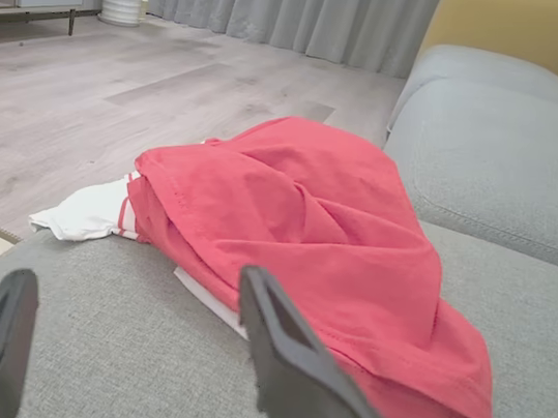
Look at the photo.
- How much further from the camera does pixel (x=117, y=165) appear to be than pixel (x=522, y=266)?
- My estimate is 2.8 ft.
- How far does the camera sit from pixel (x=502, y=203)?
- It's 2.4 ft away.
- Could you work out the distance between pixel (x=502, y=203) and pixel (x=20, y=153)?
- Approximately 3.6 ft.
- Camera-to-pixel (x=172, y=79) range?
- Roughly 7.6 ft from the viewpoint.
